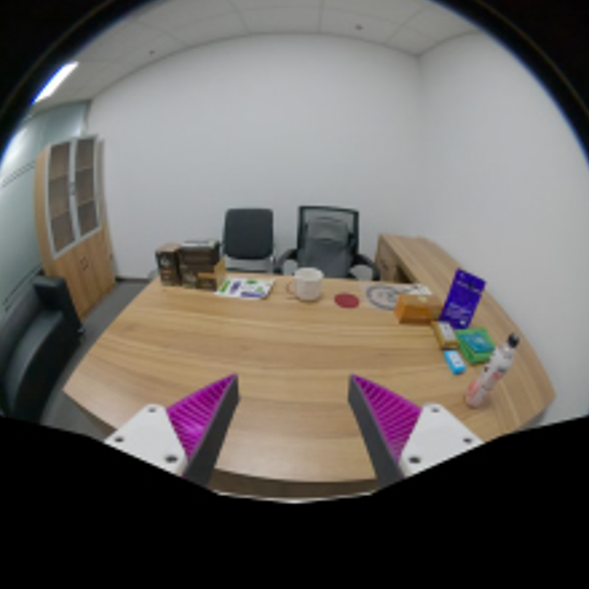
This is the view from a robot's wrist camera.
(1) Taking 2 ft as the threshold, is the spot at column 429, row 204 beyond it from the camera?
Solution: Yes.
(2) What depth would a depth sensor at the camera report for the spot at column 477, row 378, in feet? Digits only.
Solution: 1.3
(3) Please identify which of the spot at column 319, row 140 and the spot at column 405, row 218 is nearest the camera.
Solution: spot at column 319, row 140
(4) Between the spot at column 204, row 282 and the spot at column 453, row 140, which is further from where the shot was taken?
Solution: spot at column 453, row 140
